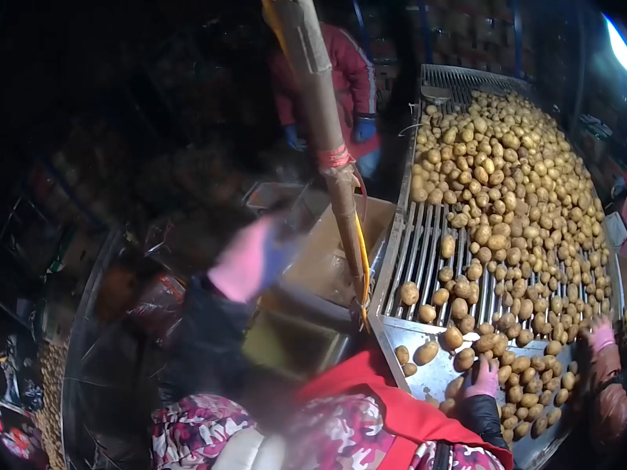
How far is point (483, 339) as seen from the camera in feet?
1.610

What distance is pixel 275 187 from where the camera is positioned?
1.200m

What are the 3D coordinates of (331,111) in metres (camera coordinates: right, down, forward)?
(0.017, -0.117, 0.207)

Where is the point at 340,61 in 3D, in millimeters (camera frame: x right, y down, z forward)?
(132, -857, 964)

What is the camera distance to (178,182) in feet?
7.620

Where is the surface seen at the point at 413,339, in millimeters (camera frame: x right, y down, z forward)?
(272, 282, 574)

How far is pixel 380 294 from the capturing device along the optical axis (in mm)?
620

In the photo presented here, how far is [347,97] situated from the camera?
108.0 centimetres

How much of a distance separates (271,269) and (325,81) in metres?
0.217

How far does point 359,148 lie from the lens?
49.88 inches

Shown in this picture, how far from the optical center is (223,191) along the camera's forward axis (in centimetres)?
226.3

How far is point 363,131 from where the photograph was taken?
116.8 cm

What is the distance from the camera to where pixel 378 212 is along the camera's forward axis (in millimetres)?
897
